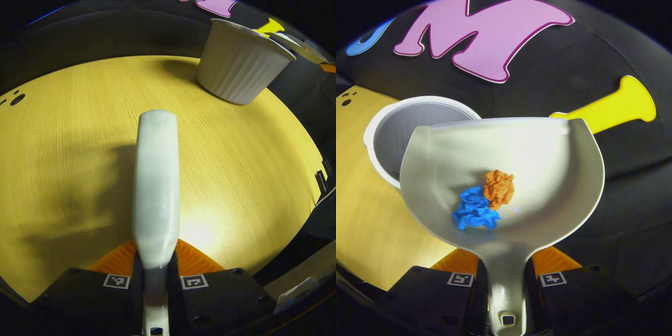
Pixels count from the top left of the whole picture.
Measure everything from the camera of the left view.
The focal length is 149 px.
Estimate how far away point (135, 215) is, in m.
0.10
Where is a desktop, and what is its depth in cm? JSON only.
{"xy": [51, 163], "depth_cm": 16.9}
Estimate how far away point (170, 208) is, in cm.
9.8
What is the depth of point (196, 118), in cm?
22.9
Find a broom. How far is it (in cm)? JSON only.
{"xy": [156, 187], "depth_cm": 10.2}
